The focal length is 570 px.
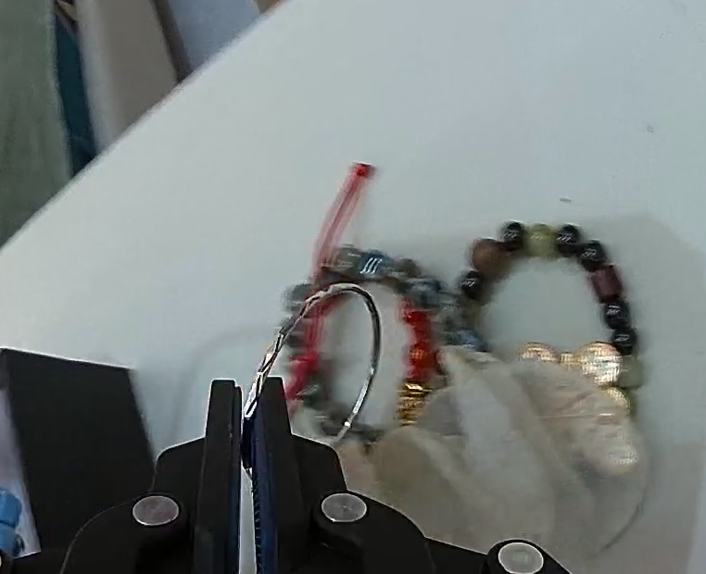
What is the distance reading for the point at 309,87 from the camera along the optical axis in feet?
0.62

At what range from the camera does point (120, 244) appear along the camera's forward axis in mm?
221

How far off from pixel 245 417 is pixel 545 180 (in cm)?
9.6

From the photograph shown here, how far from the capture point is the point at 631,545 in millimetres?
117

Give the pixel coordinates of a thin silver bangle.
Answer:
(345, 355)

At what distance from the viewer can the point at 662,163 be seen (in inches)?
5.10

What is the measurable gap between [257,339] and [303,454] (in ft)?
0.29

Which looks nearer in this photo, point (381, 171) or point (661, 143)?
point (661, 143)

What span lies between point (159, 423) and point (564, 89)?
17.2 centimetres

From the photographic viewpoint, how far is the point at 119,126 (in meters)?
0.55

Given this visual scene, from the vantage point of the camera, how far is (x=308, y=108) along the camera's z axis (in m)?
0.19

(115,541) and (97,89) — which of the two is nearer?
(115,541)

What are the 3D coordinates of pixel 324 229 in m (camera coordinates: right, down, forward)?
(-0.009, -0.018, 0.176)

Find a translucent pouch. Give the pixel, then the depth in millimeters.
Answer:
(508,448), 115 millimeters

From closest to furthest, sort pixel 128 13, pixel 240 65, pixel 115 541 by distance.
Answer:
pixel 115 541 → pixel 240 65 → pixel 128 13

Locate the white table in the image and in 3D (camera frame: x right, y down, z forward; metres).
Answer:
(600,31), at (0.074, -0.070, 0.141)

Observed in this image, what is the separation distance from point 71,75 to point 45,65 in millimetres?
70

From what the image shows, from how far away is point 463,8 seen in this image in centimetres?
16.4

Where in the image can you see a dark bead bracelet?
[553, 282]

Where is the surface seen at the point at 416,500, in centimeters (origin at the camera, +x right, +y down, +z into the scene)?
(1.5, 4.6, 11.8)

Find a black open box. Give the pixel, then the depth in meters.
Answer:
(44, 403), 0.160 meters

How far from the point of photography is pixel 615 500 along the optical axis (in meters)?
0.12
